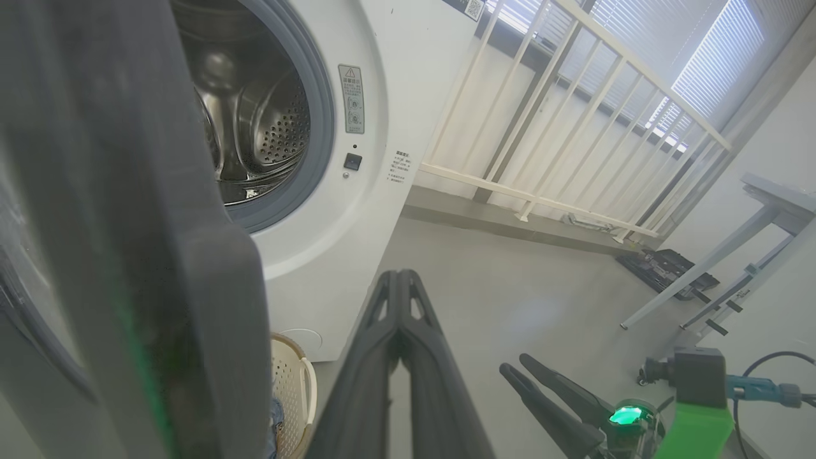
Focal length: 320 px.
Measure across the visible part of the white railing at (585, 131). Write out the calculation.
Real size ≈ 75.6 cm
Opposite edges: (549, 207), (626, 49)
Size in the image = sqrt((626 - 549)^2 + (207 - 49)^2) = 176 px
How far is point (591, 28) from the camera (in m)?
1.14
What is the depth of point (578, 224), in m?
1.81
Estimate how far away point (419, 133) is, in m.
0.43
